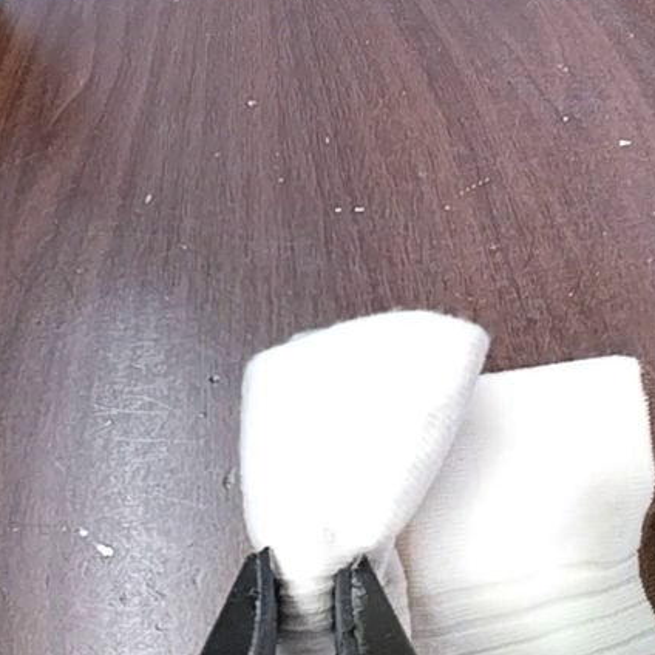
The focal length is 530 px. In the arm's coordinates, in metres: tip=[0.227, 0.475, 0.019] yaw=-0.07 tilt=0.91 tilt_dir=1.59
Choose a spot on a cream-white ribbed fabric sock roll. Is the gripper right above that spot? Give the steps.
Cream-white ribbed fabric sock roll: pixel (356, 405)
Spot straight below the gripper: (314, 573)
Error right in the picture ≈ 0.010 m
Error up in the picture ≈ 0.028 m
Picture right, in the arm's axes = (cos(yaw), sin(yaw)) = (cos(-0.07), sin(-0.07)) = (0.998, -0.070)
Picture up, in the arm's axes = (-sin(yaw), cos(yaw)) = (0.070, 0.998)
Move = error right × picture right + error up × picture up = 0.010 × (0.998, -0.070) + 0.028 × (0.070, 0.998) = (0.012, 0.027) m
Goal = tip + move = (0.227, 0.475) + (0.012, 0.027) = (0.239, 0.502) m
Distance to move = √(0.012² + 0.027²) = 0.030 m
Lined up (within 0.02 m)? 0.030 ≥ 0.02, so no
